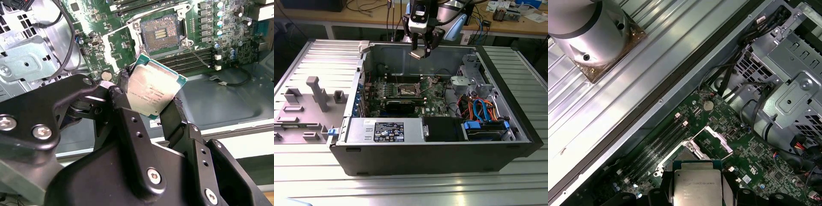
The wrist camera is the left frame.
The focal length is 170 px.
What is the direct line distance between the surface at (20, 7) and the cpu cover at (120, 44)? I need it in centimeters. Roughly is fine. roughly 15 cm
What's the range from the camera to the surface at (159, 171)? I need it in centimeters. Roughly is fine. I'd say 7 cm.
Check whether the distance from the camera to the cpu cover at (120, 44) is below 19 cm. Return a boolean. False
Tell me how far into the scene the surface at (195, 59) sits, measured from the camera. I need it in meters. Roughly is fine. About 0.30 m.
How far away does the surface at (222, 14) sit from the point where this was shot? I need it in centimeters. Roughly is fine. Estimated at 26 cm.
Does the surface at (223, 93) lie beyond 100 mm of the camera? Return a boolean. True
